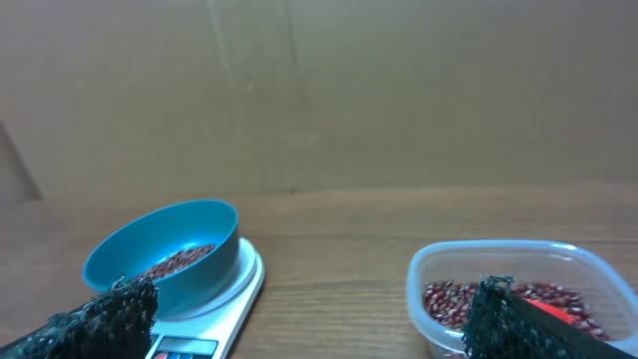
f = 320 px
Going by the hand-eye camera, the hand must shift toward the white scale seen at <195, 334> down.
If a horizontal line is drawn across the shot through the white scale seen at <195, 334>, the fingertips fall above it.
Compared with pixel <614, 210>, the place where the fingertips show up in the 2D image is lower.
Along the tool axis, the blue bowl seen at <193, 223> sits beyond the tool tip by 31.3 centimetres.
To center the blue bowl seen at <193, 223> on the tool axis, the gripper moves 17.4 centimetres to the left and 17.6 centimetres down.
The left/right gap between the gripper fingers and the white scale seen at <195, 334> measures 12.7 centimetres to the left.
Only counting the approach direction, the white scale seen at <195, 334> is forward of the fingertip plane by 16.4 centimetres.
